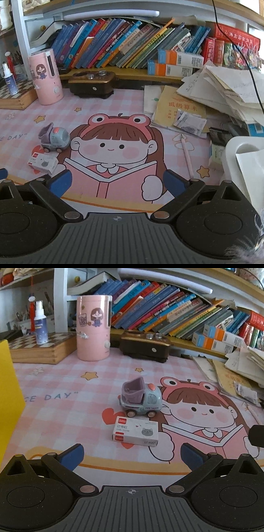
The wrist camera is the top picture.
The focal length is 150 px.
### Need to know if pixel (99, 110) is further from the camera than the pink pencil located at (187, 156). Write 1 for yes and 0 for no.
1

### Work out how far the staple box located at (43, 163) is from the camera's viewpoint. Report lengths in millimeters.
Approximately 229 mm

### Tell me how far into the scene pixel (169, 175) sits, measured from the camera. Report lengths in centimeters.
Approximately 11.9 cm

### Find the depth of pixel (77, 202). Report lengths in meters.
Approximately 0.196 m

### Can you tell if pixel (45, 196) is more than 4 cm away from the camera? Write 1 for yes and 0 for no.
1

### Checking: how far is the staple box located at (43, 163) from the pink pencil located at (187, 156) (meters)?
Approximately 0.256 m

